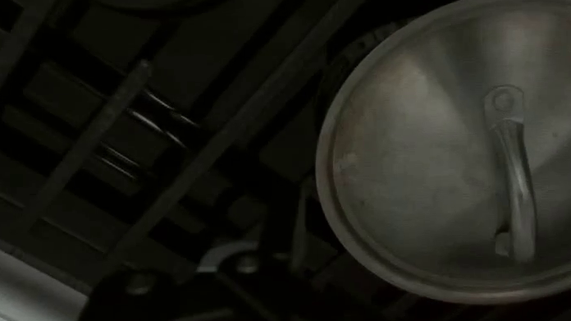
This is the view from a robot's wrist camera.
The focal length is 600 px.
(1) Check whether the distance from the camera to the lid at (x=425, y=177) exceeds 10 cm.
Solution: Yep
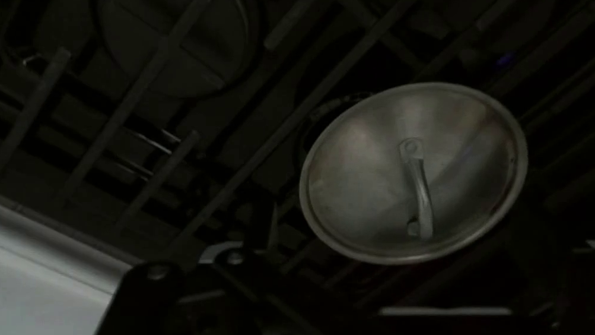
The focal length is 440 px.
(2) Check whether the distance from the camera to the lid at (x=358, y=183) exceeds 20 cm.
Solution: Yep
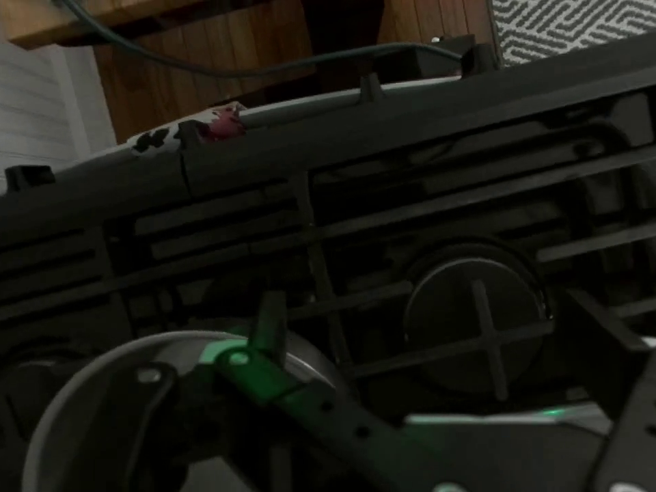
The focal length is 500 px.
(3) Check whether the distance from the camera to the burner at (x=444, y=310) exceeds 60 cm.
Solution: Nope
